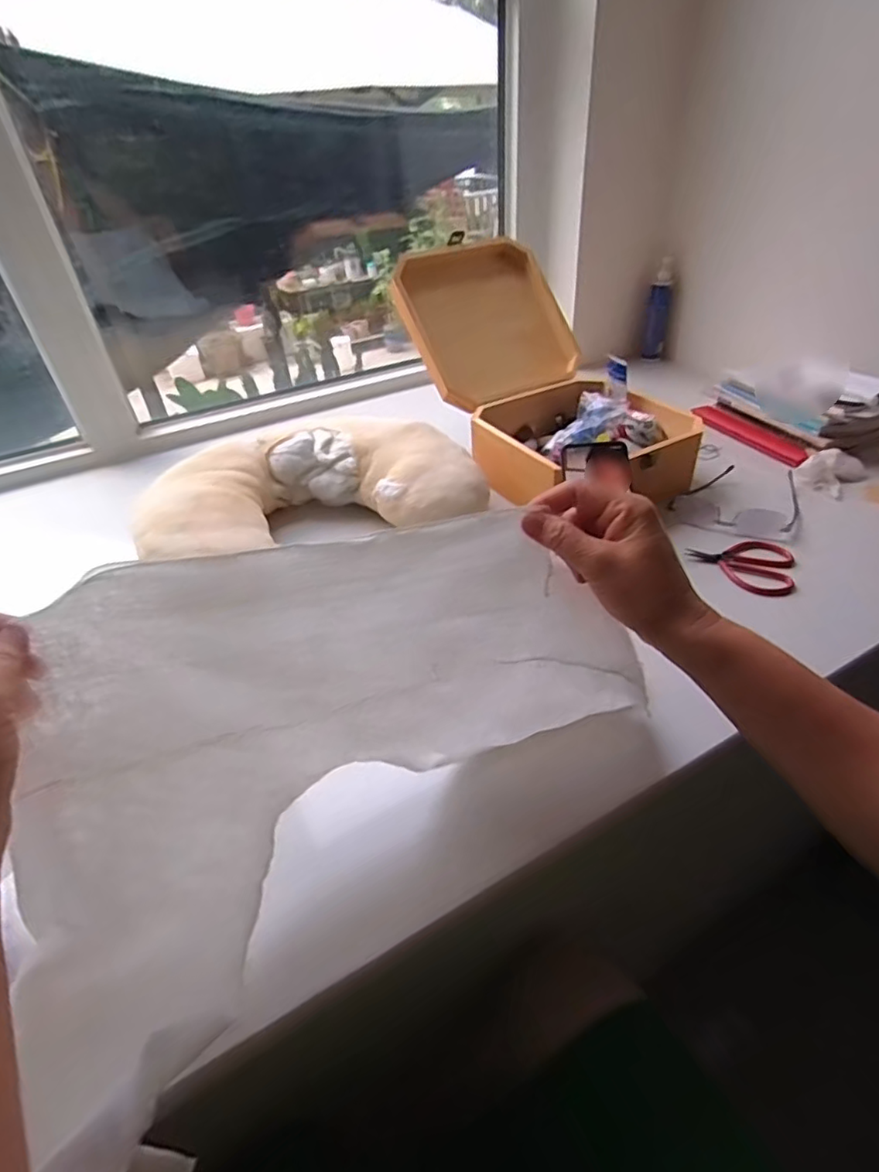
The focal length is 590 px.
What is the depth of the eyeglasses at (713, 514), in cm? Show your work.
Endpoints: (670, 509), (801, 516)
True span ~ 16.7 cm
Span in pixels = sqrt((801 - 670)**2 + (516 - 509)**2) = 131 px
Depth = focal length * true span / span in pixels = 590 * 16.7 / 131 = 75.2 cm
